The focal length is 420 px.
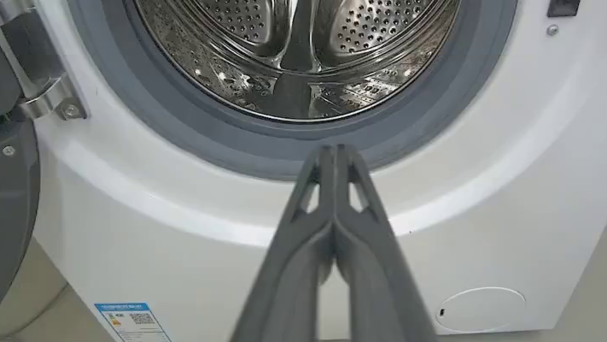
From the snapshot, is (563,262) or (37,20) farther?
(563,262)

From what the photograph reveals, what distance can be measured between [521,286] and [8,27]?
573 mm

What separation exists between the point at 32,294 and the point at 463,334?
2.325 feet

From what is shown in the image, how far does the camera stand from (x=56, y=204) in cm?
43.8

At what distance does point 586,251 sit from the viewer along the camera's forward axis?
444mm

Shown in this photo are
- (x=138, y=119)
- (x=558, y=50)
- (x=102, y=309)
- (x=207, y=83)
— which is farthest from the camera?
(x=102, y=309)

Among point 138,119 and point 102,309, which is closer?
point 138,119

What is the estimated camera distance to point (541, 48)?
12.28 inches

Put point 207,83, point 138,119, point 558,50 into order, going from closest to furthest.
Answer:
1. point 558,50
2. point 138,119
3. point 207,83

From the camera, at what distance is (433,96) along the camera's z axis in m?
0.36

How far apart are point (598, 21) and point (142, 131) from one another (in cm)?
39.5

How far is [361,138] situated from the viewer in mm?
410

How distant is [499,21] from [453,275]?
29.9 cm

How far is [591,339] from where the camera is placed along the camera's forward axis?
1.857ft

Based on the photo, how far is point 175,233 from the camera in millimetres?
456

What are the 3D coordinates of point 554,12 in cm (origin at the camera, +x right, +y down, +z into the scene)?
(19.1, -12.0, 29.2)

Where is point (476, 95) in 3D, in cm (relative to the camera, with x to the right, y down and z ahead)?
(15.0, -6.5, 34.8)

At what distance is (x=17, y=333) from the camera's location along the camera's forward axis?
0.71 meters

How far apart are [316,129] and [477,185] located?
0.18m

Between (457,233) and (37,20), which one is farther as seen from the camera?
(457,233)

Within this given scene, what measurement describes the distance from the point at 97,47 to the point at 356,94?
0.26 meters

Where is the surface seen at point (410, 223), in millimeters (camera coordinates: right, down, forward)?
(111, 55, 435)

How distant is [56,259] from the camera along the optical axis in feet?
1.64
